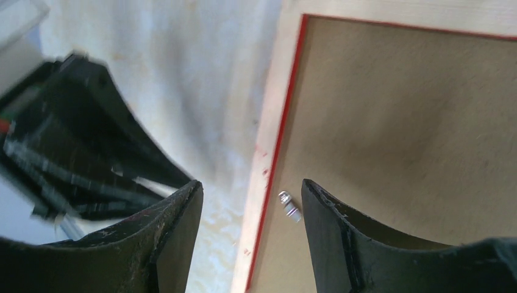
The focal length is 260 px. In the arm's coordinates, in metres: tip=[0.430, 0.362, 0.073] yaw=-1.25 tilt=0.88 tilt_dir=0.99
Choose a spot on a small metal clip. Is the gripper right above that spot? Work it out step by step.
Small metal clip: at (291, 207)
Spot straight below the gripper: (292, 166)
Offset right in the image ≈ -0.001 m
Offset up in the image ≈ -0.032 m
Image right, in the arm's axes = (cos(yaw), sin(yaw)) = (cos(-1.25), sin(-1.25)) = (0.315, -0.949)
Image up, in the arm's axes = (-sin(yaw), cos(yaw)) = (0.949, 0.315)
Move = offset right * image right + offset up * image up = -0.001 * (0.315, -0.949) + (-0.032) * (0.949, 0.315) = (-0.031, -0.009) m
New position = tip + move = (0.430, 0.362) + (-0.031, -0.009) = (0.399, 0.353) m
Distance to move = sqrt((-0.031)^2 + (-0.009)^2) = 0.032 m
Lined up (within 0.02 m)? 0.032 >= 0.02, so no
